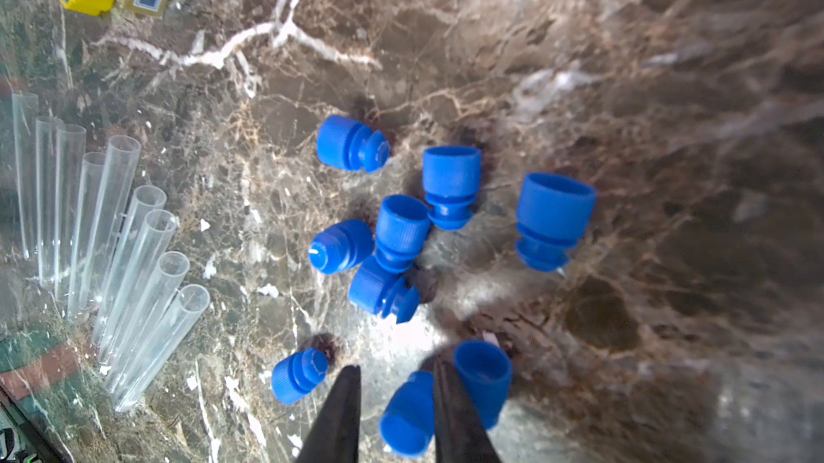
<question>Depth reading at the bright blue stopper @ [351, 147]?</question>
<answer>approx. 4.1 in</answer>
<question>From end to end, how long is the bright blue stopper @ [351, 147]?</question>
<answer>approx. 0.9 in</answer>
<question>How far away from the viewer does the tube @ [23, 99] sit?</question>
<answer>approx. 11.8 in</answer>
<question>Before I do anything, I need to know how wide the bright blue stopper @ [351, 147] is.</question>
<answer>approx. 0.6 in</answer>
<question>distance the tube @ [23, 99] and the bright blue stopper @ [351, 147]</question>
<answer>approx. 14.8 in</answer>
